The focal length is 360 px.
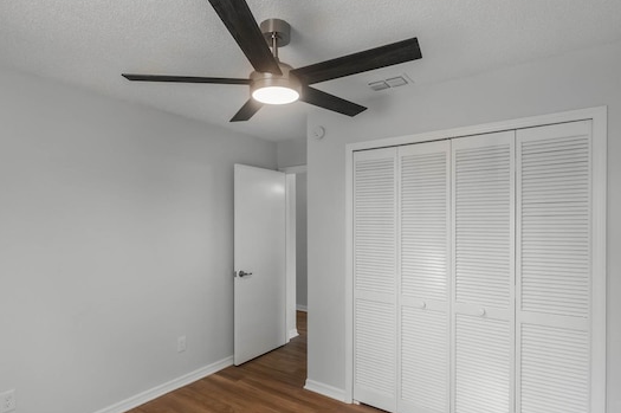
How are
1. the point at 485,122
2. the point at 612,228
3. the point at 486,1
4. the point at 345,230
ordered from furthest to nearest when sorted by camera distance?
the point at 345,230 → the point at 485,122 → the point at 612,228 → the point at 486,1

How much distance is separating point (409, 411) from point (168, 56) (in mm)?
2930

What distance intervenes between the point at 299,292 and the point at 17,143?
459cm

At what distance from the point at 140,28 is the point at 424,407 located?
9.89 ft

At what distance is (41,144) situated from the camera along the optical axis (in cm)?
239

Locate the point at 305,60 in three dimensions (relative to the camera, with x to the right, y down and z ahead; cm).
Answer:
(-3, -88, 222)

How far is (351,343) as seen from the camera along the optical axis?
2956 millimetres

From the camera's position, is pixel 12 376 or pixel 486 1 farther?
pixel 12 376

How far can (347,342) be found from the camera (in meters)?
2.96

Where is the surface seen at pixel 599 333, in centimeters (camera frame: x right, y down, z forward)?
(161, 71, 206)

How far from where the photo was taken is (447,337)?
8.35 feet

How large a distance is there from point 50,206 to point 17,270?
45 centimetres

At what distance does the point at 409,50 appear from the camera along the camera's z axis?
1.51 meters

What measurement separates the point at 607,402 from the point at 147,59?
10.8 ft

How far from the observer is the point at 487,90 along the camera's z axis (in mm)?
2442

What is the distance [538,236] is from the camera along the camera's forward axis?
2241mm

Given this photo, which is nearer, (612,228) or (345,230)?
(612,228)

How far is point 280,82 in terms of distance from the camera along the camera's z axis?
1.66 metres

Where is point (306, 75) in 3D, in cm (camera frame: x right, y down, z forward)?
(-2, -62, 173)

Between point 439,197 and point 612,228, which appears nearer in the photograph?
point 612,228

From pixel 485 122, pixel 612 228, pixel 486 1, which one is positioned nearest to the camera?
pixel 486 1

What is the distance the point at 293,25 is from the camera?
5.98 ft

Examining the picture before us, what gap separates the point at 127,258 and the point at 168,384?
1192 mm
